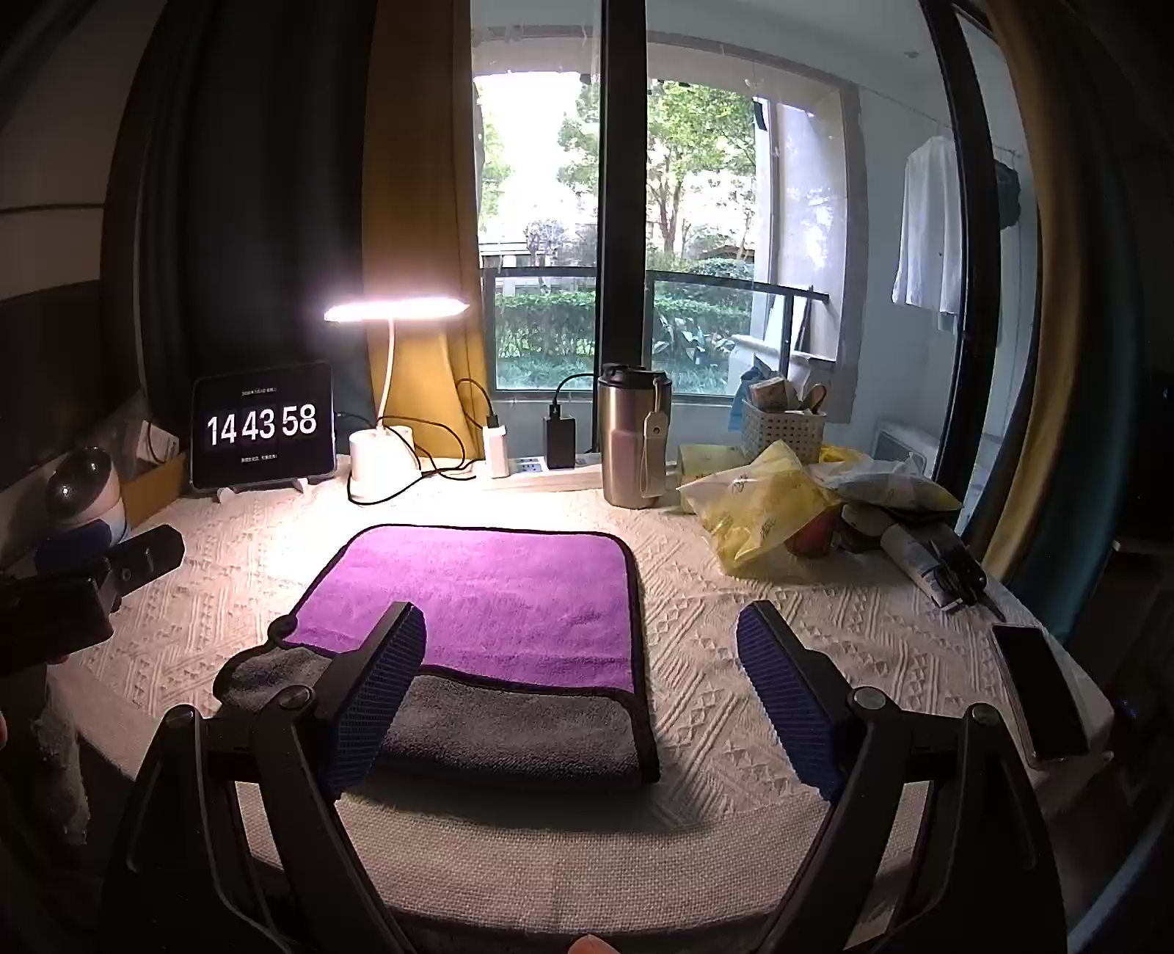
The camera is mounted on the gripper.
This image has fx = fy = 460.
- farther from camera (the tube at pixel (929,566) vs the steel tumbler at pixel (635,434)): steel tumbler
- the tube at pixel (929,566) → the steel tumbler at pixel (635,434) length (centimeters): 36
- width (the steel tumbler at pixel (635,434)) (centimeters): 8
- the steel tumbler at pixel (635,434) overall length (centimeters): 17
